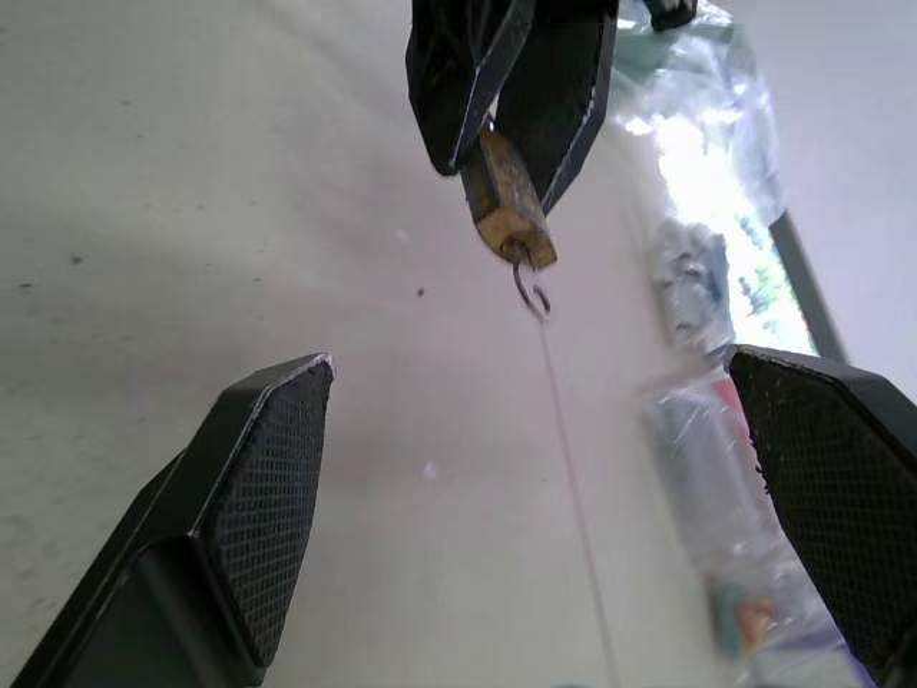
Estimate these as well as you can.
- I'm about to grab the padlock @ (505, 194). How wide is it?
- ~1.3 cm
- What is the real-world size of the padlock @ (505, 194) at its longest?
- ~2.8 cm
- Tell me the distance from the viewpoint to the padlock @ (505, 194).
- ~10.8 cm
